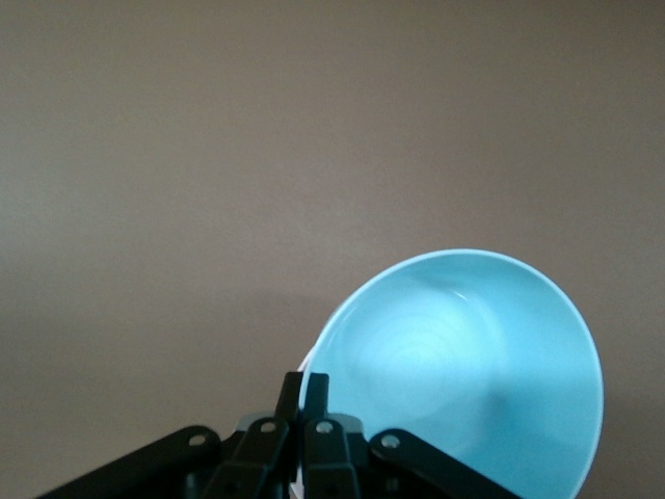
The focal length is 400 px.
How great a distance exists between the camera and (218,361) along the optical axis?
0.934ft

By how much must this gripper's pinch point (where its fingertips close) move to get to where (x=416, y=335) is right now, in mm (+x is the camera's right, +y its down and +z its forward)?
(49, -20, 27)

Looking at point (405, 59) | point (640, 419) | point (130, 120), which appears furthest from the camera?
point (130, 120)

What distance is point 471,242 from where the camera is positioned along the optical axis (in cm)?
27.5

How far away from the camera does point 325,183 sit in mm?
293

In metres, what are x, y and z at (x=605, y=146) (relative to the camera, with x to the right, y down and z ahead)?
(0.184, -0.072, 0.272)

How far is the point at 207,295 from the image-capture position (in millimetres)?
293

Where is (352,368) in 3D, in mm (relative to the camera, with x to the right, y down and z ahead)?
(8, 55, 187)

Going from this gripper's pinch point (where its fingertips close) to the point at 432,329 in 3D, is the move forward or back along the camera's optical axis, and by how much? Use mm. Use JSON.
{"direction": "forward", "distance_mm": 27}

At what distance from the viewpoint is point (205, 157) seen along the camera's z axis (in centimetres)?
30.8

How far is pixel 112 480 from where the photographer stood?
0.09 metres

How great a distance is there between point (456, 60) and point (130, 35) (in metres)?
0.27

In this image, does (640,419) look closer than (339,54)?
Yes

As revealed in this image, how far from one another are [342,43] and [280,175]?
0.373 ft

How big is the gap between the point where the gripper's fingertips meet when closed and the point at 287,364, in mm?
118

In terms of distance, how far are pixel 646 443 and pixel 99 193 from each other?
16.41 inches

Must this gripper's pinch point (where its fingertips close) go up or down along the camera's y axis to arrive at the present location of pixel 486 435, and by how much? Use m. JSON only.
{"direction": "down", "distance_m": 0.023}

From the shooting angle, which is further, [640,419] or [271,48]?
[271,48]

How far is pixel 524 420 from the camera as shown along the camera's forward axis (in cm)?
17.0

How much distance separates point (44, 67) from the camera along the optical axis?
0.34m

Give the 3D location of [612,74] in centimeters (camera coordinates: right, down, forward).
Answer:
(19.4, -12.3, 27.8)

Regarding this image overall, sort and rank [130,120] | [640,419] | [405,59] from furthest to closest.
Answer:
[130,120]
[405,59]
[640,419]

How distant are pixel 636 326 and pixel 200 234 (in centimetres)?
30.3

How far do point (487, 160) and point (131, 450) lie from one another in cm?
32.5

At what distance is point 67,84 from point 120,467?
34.8cm

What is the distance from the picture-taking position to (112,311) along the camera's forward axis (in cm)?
30.0
